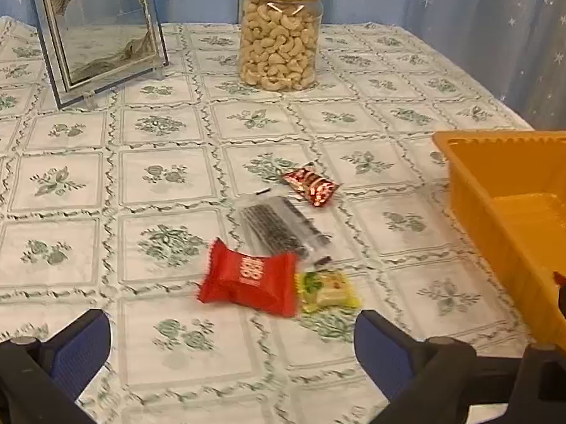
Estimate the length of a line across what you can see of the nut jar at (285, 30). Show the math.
Physical size: about 9.3 cm
Edges: (240, 25), (317, 34)
Size in pixels = sqrt((317 - 240)^2 + (34 - 25)^2) = 78 px
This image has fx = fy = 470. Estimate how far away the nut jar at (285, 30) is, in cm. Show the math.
Distance = focal length * physical size / size in pixels = 470 * 9.3 / 78 = 56.0 cm
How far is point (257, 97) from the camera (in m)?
0.55
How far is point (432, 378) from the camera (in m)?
0.08
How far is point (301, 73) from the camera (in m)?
0.56
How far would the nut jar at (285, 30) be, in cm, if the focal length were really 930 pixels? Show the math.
Distance = focal length * physical size / size in pixels = 930 * 9.3 / 78 = 110.9 cm
